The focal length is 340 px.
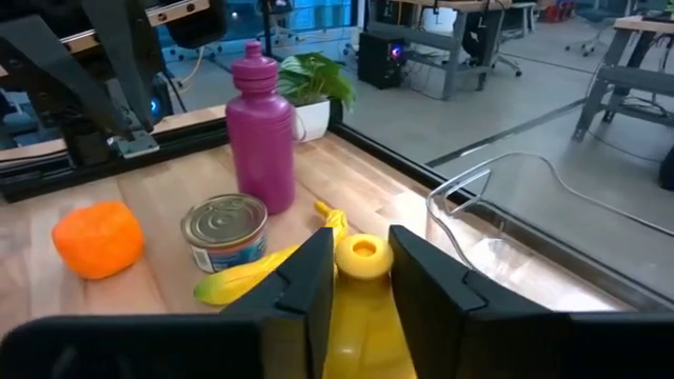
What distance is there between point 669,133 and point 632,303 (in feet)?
10.818

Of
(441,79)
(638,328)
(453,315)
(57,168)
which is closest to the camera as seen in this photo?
(638,328)

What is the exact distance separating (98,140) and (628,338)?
1.876 feet

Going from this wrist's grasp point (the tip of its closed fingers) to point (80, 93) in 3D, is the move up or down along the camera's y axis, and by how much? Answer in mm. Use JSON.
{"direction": "up", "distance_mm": 67}

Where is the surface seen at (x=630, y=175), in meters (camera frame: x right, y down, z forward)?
(1.854, -0.067, 2.130)

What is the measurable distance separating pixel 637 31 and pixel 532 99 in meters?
1.122

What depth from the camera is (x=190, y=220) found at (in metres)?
0.349

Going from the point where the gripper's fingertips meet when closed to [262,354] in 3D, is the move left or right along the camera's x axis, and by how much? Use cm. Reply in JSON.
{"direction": "left", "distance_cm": 1.8}

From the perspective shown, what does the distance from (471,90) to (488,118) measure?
2.477 feet

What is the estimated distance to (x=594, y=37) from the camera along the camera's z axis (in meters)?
4.682

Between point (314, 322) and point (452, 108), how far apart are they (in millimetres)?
3259

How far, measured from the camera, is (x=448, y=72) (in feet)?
10.412

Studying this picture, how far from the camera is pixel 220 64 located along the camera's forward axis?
4.226 m

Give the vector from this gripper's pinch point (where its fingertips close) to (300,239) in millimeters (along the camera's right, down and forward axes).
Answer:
(-50, 42, 282)

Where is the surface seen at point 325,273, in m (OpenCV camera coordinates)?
(-0.002, 0.021, 0.081)

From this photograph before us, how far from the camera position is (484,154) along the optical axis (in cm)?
234.9

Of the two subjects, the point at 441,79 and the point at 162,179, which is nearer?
the point at 162,179

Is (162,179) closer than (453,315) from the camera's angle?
No

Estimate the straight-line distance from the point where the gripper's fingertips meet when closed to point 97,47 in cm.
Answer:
21.6

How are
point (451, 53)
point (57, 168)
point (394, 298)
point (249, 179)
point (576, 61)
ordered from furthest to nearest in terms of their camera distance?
point (576, 61) > point (451, 53) > point (57, 168) > point (249, 179) > point (394, 298)

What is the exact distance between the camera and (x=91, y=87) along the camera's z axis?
0.182m

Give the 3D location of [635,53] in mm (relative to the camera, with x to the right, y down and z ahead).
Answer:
(2049, -906, 2316)

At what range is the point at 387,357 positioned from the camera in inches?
3.86

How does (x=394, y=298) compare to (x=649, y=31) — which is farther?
(x=649, y=31)

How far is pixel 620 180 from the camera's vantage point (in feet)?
6.839

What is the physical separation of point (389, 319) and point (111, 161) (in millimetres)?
527

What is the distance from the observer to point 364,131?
8.774ft
